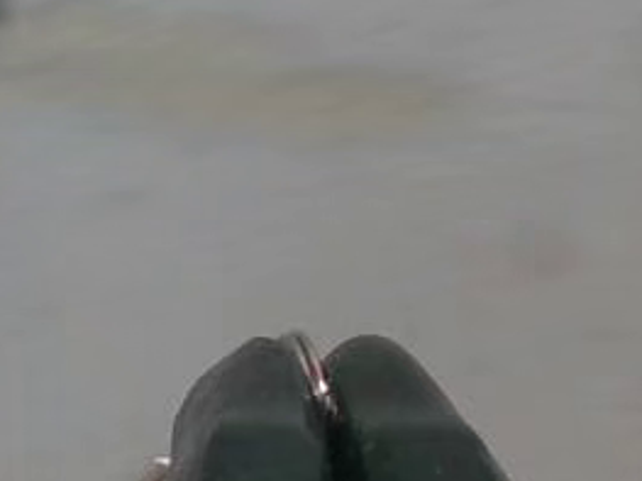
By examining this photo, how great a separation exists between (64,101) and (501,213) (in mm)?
113

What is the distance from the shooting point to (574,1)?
232mm

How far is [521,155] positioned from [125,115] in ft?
0.320

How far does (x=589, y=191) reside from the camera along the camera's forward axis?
251 millimetres

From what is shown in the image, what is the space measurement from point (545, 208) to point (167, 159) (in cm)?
9.6

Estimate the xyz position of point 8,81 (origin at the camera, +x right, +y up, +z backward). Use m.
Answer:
(-0.078, 0.040, -0.245)

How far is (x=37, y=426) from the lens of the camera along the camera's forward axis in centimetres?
28.5

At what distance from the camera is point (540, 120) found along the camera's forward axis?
244 mm

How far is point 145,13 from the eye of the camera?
237 mm

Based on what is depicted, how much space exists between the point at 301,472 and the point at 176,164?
190mm

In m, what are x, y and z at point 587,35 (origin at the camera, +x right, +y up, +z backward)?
(0.060, 0.046, -0.235)

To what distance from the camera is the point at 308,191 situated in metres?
0.254

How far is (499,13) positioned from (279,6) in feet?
0.164

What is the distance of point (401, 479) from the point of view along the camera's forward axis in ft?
0.226

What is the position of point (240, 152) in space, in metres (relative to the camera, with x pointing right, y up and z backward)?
(-0.021, 0.022, -0.250)

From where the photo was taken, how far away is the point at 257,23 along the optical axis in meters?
0.237

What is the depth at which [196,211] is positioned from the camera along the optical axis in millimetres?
257
